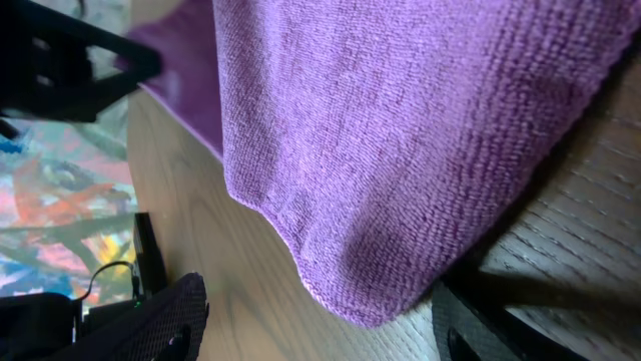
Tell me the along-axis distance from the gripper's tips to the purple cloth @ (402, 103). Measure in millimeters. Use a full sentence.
Along where the gripper points, the separation between its tips and the purple cloth @ (402, 103) is 28 millimeters.
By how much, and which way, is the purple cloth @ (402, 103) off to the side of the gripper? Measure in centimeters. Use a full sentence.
In the left-right direction, the purple cloth @ (402, 103) is displaced from the claw by 2.6 centimeters right.
